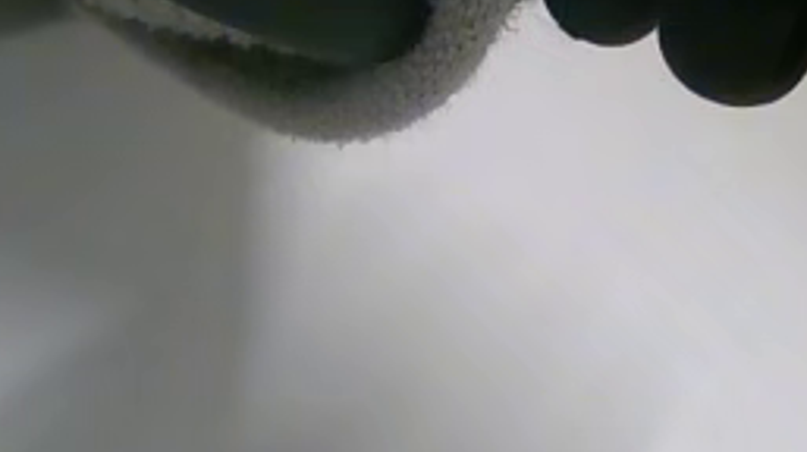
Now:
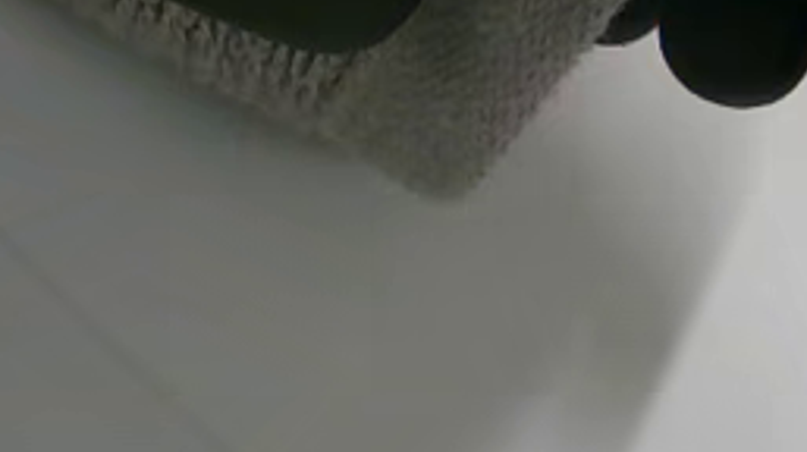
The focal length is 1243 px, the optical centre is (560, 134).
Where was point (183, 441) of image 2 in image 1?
out of view
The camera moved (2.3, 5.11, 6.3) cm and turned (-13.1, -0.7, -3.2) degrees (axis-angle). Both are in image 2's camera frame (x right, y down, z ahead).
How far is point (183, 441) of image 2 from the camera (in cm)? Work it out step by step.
Match in image 1: out of view, so can't triangulate
Depth by eye: about 12.5 cm
